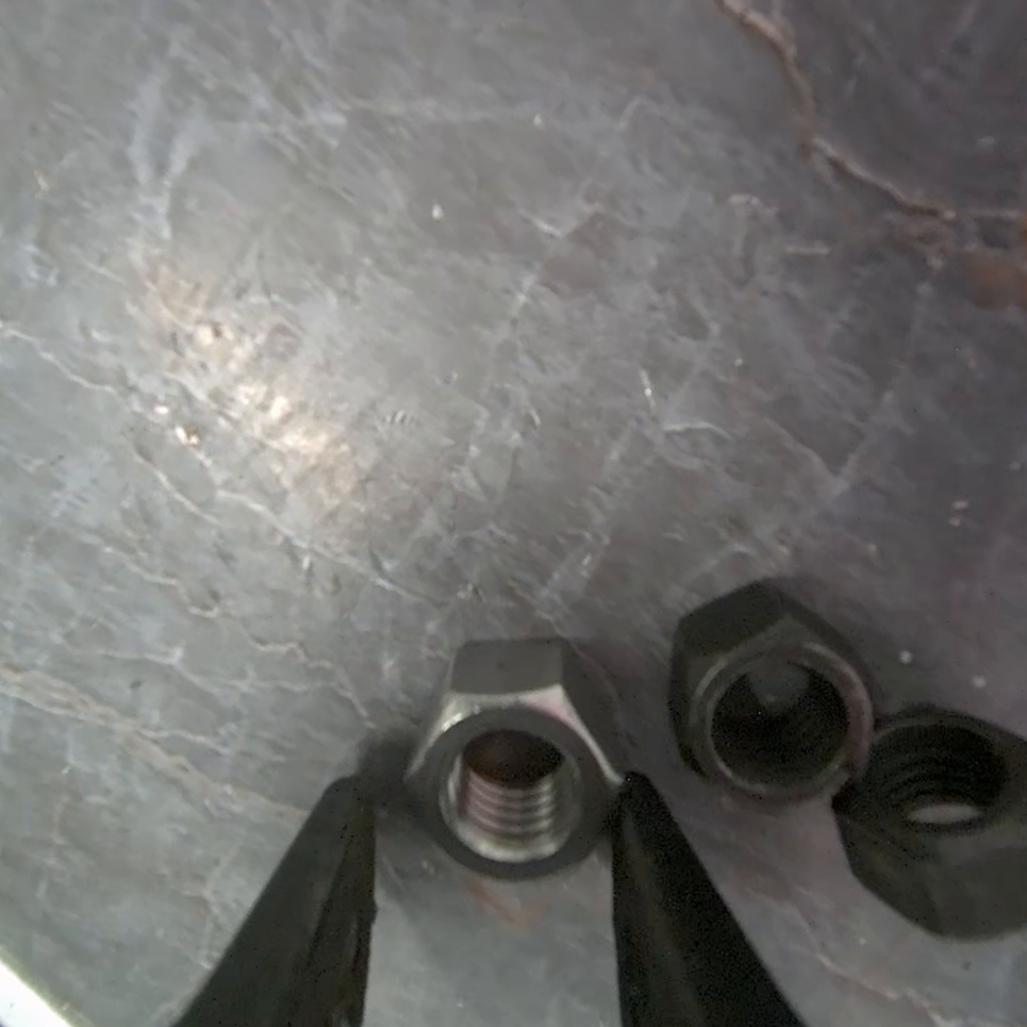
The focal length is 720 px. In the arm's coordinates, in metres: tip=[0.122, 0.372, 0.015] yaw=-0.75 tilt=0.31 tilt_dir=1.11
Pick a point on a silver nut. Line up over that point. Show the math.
Silver nut: pixel (484, 683)
Spot straight below the gripper: (485, 829)
Gap right in the picture ≈ 0.001 m
Gap up in the picture ≈ 0.021 m
Picture right, in the arm's axes = (cos(yaw), sin(yaw)) = (cos(-0.75), sin(-0.75)) = (0.732, -0.682)
Picture up, in the arm's axes = (-sin(yaw), cos(yaw)) = (0.682, 0.732)
Move = gap right × picture right + gap up × picture up = 0.001 × (0.732, -0.682) + 0.021 × (0.682, 0.732) = (0.015, 0.015) m
Target = tip + move = (0.122, 0.372) + (0.015, 0.015) = (0.137, 0.387) m
Distance to move = √(0.015² + 0.015²) = 0.021 m
Already lined up (within 0.02 m)? 0.021 ≥ 0.02, so no
